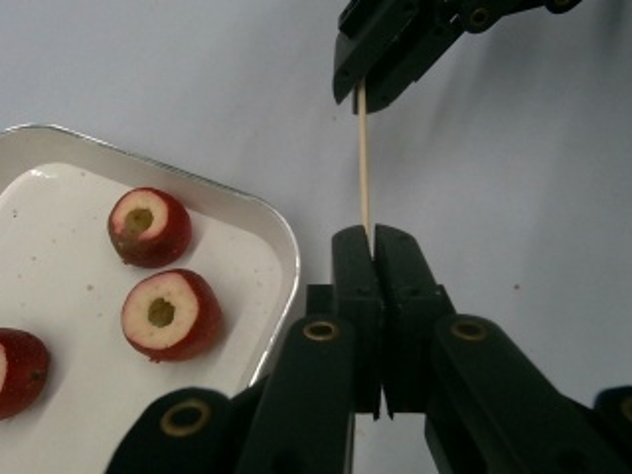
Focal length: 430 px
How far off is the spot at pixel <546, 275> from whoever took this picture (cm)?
Roughly 15.4 centimeters from the viewpoint.

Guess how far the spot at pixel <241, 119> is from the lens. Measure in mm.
It's roughly 195 millimeters from the lens.

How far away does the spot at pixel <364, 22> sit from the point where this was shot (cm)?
The camera is 13.6 centimeters from the spot at pixel <364, 22>.

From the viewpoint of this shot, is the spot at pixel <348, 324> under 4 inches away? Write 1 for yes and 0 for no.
1

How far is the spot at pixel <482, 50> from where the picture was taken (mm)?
I'd estimate 197 millimeters.

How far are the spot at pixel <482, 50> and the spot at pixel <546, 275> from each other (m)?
Around 0.110 meters.

